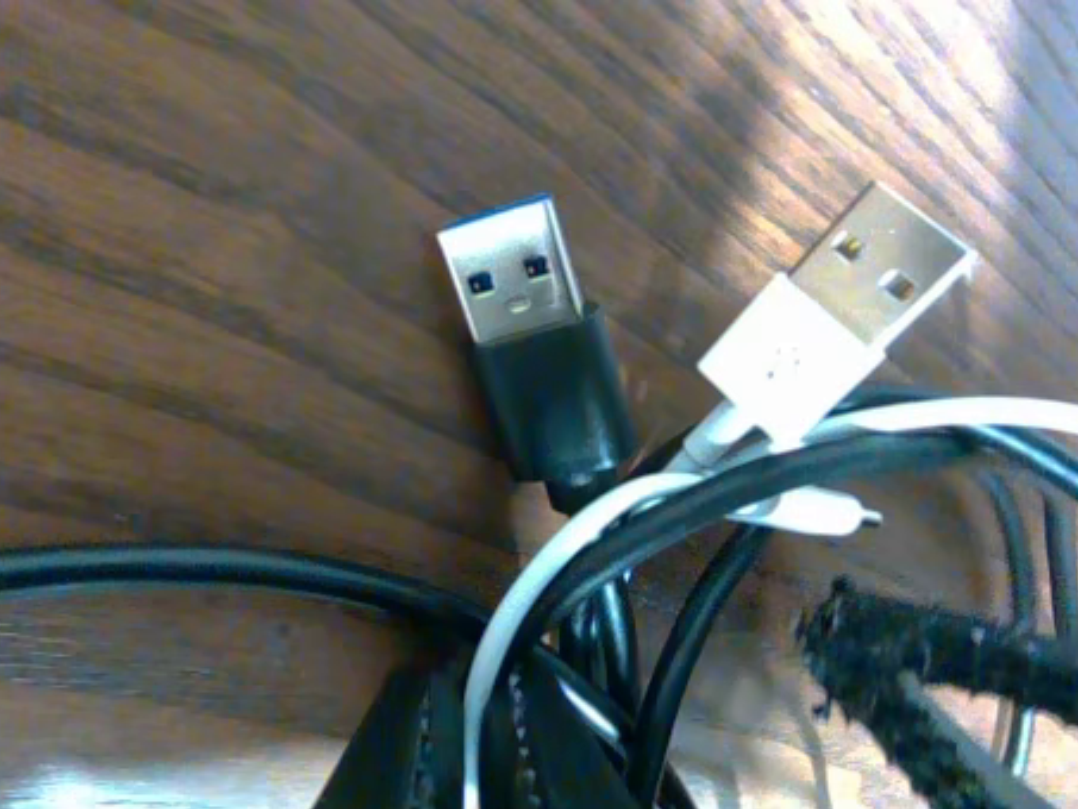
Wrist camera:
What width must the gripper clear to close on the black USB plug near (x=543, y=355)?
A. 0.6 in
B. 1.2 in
A.
